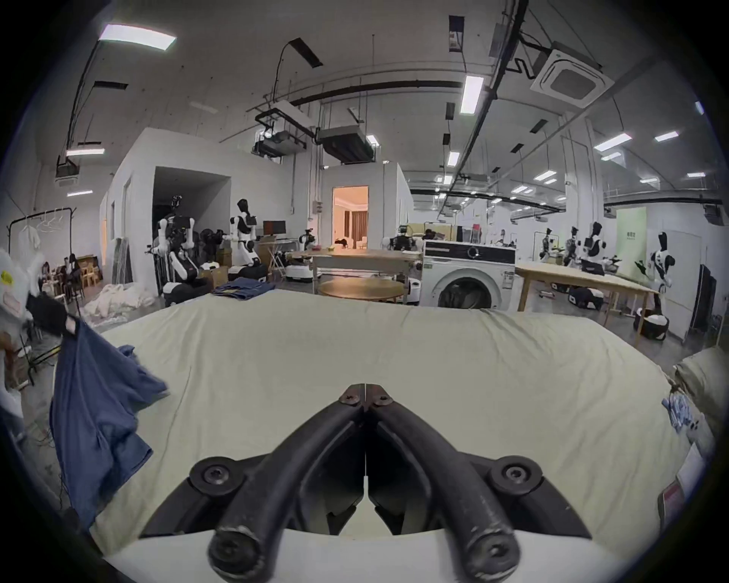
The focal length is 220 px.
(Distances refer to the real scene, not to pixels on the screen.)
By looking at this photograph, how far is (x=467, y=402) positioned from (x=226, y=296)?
3.415 feet

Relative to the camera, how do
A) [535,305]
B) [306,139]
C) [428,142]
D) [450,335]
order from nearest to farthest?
[450,335] → [535,305] → [306,139] → [428,142]

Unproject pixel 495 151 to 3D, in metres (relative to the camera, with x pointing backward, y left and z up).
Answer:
(-6.303, -5.158, 5.533)

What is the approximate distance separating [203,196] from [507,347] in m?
6.292

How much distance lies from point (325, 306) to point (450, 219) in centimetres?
785.3

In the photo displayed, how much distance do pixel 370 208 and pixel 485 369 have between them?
6.180 metres

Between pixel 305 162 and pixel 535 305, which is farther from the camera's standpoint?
pixel 305 162

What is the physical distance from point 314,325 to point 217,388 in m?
0.368

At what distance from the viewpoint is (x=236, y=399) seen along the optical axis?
317 millimetres

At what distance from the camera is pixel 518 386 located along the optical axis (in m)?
0.352

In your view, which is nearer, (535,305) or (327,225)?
(535,305)

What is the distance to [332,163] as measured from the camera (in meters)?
6.099

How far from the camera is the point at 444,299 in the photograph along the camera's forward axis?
1309mm

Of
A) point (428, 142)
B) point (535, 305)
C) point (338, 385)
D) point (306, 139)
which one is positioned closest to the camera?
point (338, 385)

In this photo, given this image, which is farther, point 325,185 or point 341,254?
point 325,185

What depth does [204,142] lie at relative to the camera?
293.6 cm

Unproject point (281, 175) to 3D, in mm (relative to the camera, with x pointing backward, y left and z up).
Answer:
(-5420, 2424, 3385)

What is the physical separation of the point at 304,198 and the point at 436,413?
6.329 metres

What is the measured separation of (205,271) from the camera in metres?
2.476

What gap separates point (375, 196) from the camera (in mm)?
5900

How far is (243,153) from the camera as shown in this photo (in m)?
4.065

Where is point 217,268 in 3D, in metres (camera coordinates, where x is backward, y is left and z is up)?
(-2.619, 2.099, 0.325)

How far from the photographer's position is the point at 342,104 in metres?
4.989
